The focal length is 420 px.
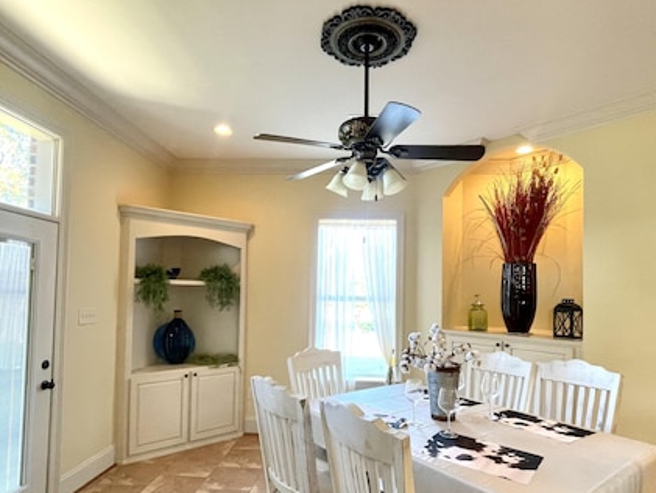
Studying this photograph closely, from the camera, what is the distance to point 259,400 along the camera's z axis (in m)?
1.79

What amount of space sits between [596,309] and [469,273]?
4.16ft

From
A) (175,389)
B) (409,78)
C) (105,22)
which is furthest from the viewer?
(175,389)

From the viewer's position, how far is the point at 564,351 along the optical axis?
3.04m

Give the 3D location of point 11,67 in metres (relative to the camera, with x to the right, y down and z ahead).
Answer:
(-1.81, -1.00, 2.53)

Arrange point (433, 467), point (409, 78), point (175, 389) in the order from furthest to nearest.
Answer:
point (175, 389) > point (409, 78) > point (433, 467)

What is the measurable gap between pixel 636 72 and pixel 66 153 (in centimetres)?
368

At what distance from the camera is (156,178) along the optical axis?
4199 mm

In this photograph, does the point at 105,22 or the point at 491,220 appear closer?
the point at 105,22

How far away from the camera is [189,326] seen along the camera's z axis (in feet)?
14.1

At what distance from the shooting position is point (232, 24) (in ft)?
7.24

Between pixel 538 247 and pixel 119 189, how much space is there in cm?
373

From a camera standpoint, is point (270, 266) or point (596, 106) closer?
point (596, 106)

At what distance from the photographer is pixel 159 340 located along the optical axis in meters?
3.98

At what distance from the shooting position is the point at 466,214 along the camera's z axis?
13.8 ft

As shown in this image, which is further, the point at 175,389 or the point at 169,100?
the point at 175,389

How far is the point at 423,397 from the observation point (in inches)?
89.0

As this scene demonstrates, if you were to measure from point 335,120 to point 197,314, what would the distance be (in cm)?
243

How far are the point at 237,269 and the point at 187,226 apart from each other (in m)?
0.69

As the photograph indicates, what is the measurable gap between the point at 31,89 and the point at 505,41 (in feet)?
9.14

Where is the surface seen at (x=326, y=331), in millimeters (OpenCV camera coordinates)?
(-9, 888, 4186)

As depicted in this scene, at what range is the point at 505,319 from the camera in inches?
140

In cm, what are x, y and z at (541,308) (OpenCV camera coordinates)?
(198, 59, 375)
